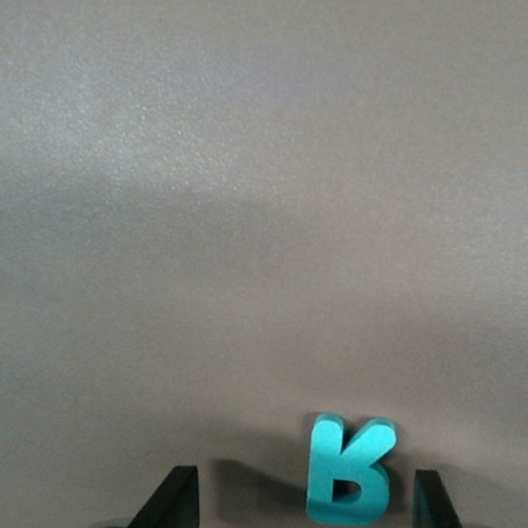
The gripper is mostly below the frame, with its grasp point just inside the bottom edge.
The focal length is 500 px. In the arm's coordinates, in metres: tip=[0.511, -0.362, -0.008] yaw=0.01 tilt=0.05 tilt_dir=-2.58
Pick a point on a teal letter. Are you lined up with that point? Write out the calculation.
Teal letter: at (350, 470)
Going straight down, the gripper lands at: (305, 504)
Offset right in the image ≈ 0.015 m
Offset up in the image ≈ 0.017 m
Image right, in the arm's axes = (cos(yaw), sin(yaw)) = (cos(0.01), sin(0.01)) = (1.000, 0.010)
Image up, in the arm's axes = (-sin(yaw), cos(yaw)) = (-0.010, 1.000)
Move = offset right × image right + offset up × image up = 0.015 × (1.000, 0.010) + 0.017 × (-0.010, 1.000) = (0.015, 0.017) m
Target = tip + move = (0.511, -0.362) + (0.015, 0.017) = (0.526, -0.345) m
Length of the move = √(0.015² + 0.017²) = 0.023 m
Lined up (within 0.02 m)? 0.023 ≥ 0.02, so no
